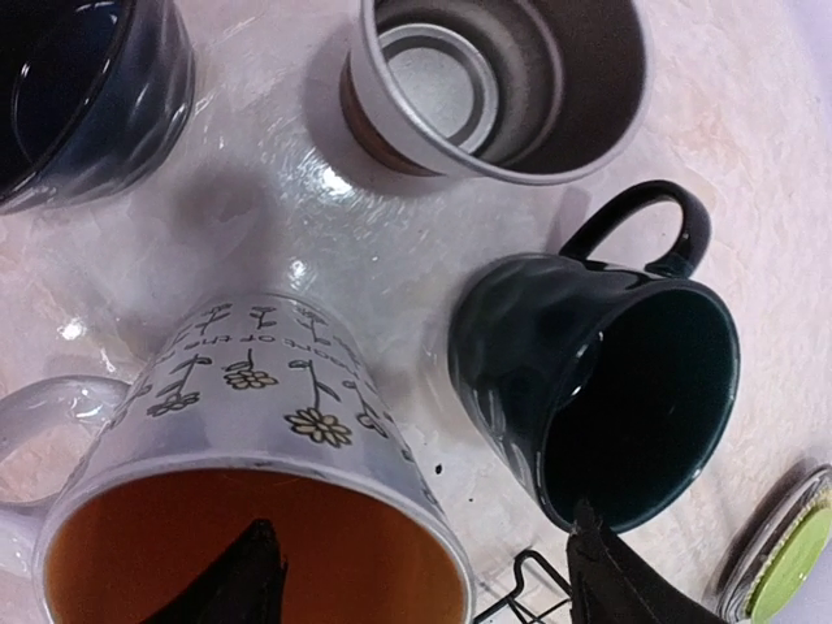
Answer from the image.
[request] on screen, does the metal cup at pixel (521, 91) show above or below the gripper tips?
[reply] Above.
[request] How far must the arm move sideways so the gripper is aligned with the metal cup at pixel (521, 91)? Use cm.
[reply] 3.9 to the right
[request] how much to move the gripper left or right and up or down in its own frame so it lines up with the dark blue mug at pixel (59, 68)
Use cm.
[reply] 13.7 to the left; 11.8 up
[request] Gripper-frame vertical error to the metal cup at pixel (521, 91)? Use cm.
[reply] 9.3 up
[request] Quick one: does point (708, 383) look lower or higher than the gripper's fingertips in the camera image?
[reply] Higher.
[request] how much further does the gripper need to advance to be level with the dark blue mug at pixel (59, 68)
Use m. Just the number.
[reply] 0.086
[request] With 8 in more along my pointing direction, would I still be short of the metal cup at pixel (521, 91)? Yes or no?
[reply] No.
